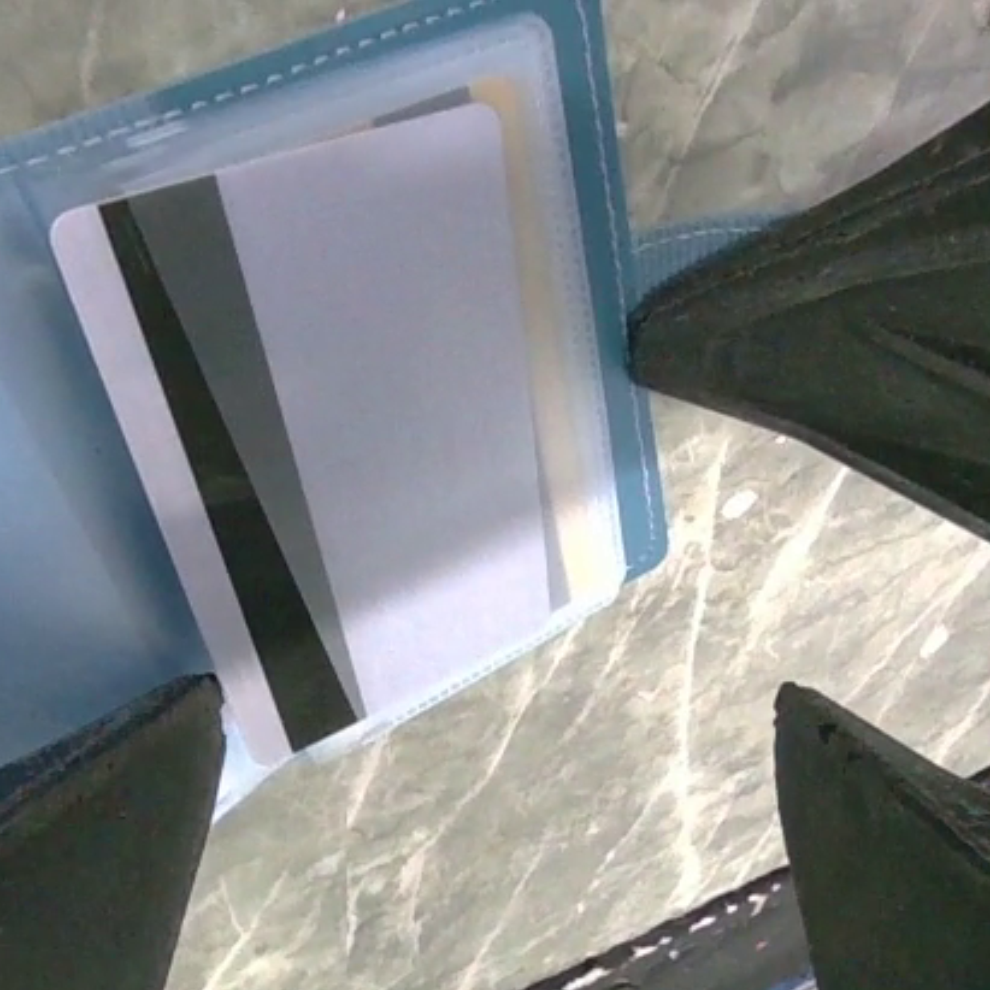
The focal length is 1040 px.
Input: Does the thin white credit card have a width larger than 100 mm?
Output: No
